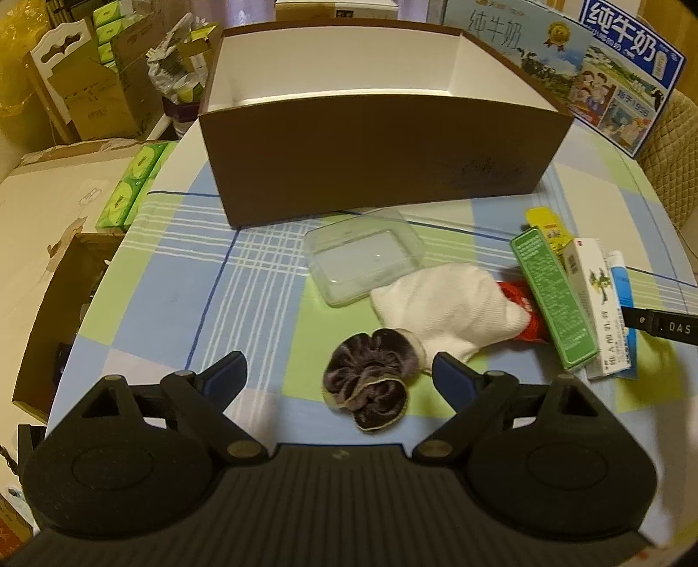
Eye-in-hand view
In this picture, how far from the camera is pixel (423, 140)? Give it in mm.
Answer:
240 mm.
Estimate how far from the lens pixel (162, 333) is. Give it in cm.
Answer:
22.4 cm.
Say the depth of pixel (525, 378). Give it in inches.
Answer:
8.6 in.
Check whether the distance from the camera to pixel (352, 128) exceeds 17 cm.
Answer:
Yes.
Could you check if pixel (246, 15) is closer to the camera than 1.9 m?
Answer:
Yes.
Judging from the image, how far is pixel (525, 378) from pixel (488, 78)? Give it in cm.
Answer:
37.3 cm.
